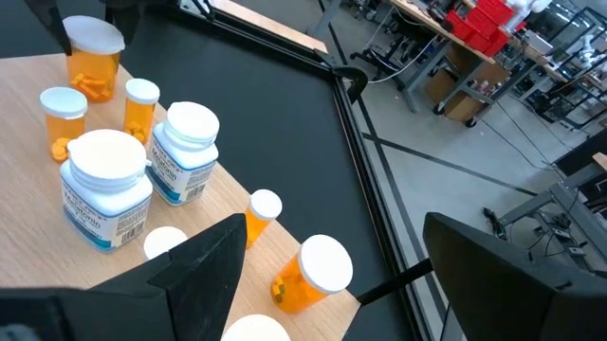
- Would pushing the white bottle @ (184, 150) toward the gripper mean moving it leftward in the camera's view?
= no
- If a loop walks image rows from top to bottom, which of the white bottle @ (184, 150) or the wide white cap @ (96, 37) does it hit first?
= the wide white cap
